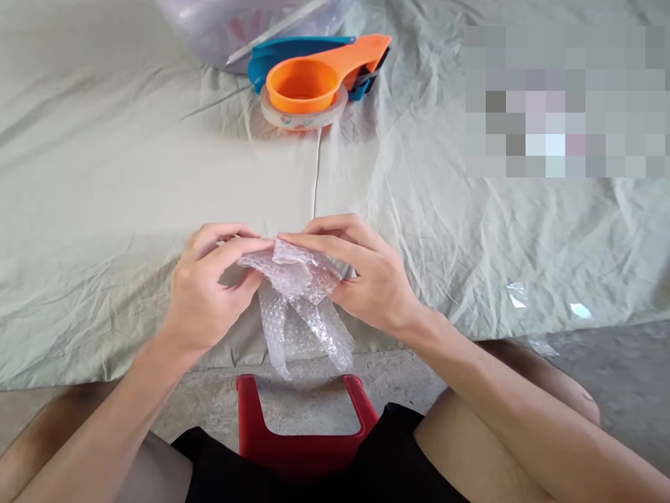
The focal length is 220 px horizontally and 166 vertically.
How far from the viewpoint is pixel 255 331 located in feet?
0.736

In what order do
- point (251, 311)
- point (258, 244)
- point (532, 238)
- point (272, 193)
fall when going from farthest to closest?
point (532, 238) → point (272, 193) → point (251, 311) → point (258, 244)

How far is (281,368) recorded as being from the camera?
0.583ft

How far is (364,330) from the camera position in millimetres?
261

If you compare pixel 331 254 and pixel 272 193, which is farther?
pixel 272 193

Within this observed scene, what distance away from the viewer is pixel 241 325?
21.9 cm

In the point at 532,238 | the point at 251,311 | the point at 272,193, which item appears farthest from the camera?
the point at 532,238

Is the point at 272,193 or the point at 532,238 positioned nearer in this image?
the point at 272,193

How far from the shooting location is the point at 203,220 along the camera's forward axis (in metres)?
0.229

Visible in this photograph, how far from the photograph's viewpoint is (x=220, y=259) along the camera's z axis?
14.3 cm

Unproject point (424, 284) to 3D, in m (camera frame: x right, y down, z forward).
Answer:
(0.095, 0.049, 0.297)

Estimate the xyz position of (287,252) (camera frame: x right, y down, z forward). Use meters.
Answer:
(-0.036, 0.001, 0.169)

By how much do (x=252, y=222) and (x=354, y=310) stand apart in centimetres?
16.3

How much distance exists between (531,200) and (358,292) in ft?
0.982

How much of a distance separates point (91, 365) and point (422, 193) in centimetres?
45.9

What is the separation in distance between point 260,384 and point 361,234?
765 millimetres

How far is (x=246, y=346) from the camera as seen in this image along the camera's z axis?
8.60 inches

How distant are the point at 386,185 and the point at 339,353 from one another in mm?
254

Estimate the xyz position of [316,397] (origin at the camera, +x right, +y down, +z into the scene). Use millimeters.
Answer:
(-59, 597, 693)

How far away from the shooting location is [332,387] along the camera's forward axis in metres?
0.721

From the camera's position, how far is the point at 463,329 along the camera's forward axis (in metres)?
0.299

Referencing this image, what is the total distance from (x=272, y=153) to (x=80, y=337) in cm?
36.2
